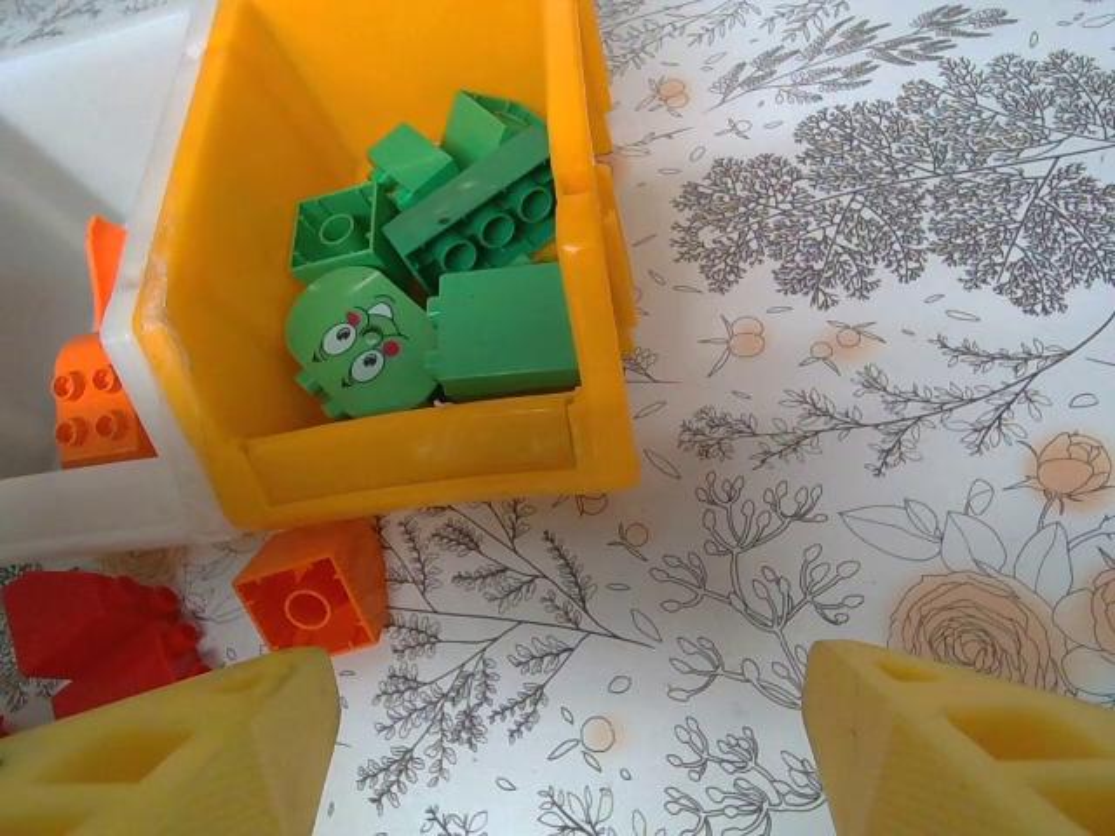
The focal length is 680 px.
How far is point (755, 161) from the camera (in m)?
0.24
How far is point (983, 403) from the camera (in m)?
0.19
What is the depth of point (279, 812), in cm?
7.7
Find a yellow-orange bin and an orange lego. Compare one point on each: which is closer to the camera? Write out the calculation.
Yellow-orange bin: at (304, 82), depth ≈ 24.4 cm
Orange lego: at (310, 587), depth ≈ 19.1 cm
Depths: 19.1 < 24.4
Closer to the camera: orange lego
